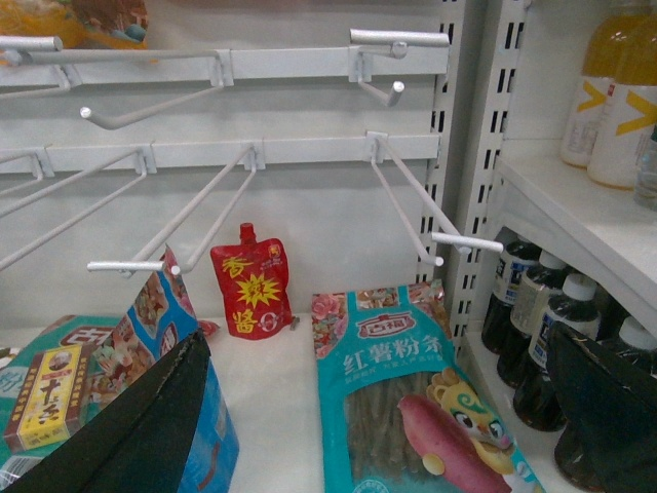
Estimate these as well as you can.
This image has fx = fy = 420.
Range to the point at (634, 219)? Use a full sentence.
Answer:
The point at (634, 219) is at a depth of 37.2cm.
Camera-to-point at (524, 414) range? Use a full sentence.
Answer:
The camera depth at the point at (524, 414) is 53.0cm.
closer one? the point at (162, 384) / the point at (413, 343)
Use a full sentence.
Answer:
In this photo, of the point at (162, 384) and the point at (413, 343), the one closer to the camera is the point at (162, 384).
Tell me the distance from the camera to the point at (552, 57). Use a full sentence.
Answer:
The point at (552, 57) appears at a camera distance of 48.4cm.
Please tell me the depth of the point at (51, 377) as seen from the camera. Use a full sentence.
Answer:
The point at (51, 377) is at a depth of 43.3cm.
